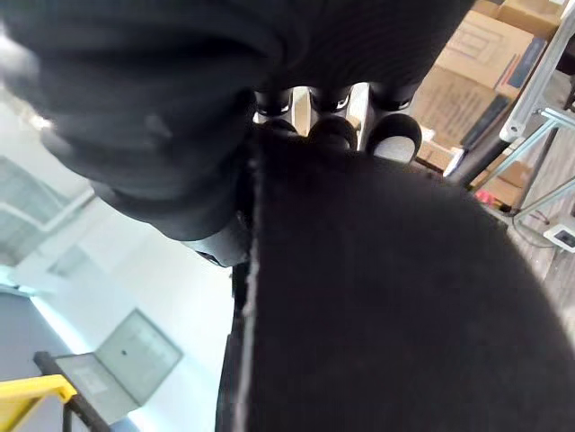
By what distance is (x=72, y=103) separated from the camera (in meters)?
0.05

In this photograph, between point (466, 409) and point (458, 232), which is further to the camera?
point (458, 232)

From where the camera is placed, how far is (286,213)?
0.212 feet

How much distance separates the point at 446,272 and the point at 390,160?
0.120 ft

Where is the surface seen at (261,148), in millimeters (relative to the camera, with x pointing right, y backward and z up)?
(-5, -74, 21)

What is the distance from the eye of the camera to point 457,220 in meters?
0.07

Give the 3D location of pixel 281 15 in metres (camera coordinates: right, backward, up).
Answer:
(0.000, -0.048, 0.037)

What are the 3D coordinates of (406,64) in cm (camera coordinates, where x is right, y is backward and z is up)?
(3.7, -7.9, 4.7)

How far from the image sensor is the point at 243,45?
0.05m

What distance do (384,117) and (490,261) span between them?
0.07 m

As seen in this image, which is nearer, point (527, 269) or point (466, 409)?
point (466, 409)

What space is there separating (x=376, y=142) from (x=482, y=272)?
6.8 centimetres

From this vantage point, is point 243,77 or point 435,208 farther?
point 435,208

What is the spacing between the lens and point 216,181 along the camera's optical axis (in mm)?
67

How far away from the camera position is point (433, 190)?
0.252 feet

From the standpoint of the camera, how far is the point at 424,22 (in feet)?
0.22

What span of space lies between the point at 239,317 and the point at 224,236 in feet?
0.10

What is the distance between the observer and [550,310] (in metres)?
0.06

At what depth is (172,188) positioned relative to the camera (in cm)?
6.3

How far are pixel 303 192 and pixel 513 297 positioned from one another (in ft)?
0.18

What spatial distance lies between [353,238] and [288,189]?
2.0 centimetres
